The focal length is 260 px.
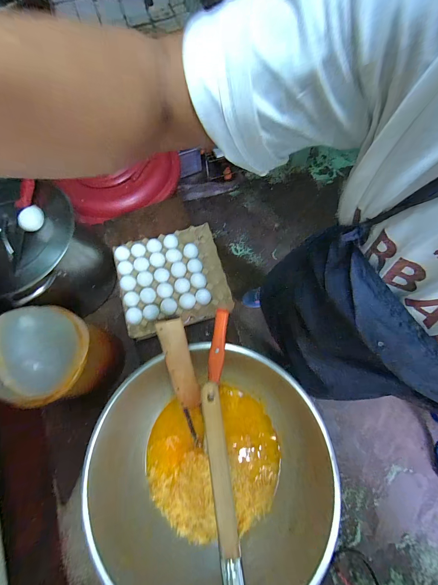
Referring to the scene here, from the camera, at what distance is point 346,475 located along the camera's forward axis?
113.9 cm

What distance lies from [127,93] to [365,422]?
4.747ft

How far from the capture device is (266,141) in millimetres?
199

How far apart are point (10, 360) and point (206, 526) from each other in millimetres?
513

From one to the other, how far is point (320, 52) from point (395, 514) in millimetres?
1573

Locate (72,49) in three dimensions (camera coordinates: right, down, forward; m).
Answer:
(-0.086, -0.142, 0.151)

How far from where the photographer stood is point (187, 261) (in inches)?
28.44

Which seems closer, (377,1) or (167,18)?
(377,1)

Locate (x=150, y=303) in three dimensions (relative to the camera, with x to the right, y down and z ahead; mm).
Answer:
(-184, 31, 698)

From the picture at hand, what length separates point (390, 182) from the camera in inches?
7.19

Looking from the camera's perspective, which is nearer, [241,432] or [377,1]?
[377,1]

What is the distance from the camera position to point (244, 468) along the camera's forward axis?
1.914ft

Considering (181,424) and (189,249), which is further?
(189,249)

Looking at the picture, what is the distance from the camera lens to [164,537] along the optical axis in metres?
0.60

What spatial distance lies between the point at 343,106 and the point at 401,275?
5.23 inches

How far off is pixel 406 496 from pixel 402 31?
61.40 inches

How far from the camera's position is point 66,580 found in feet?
1.88

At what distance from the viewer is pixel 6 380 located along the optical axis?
0.43 metres

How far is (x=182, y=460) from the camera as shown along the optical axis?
1.955 feet

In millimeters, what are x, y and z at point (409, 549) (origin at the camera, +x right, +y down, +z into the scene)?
(768, 1033, 1039)

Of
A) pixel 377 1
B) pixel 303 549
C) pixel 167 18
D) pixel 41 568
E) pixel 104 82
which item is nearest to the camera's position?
pixel 377 1

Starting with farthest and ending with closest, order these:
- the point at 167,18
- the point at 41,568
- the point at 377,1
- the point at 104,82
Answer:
the point at 167,18, the point at 41,568, the point at 104,82, the point at 377,1

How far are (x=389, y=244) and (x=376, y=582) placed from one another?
1.50m
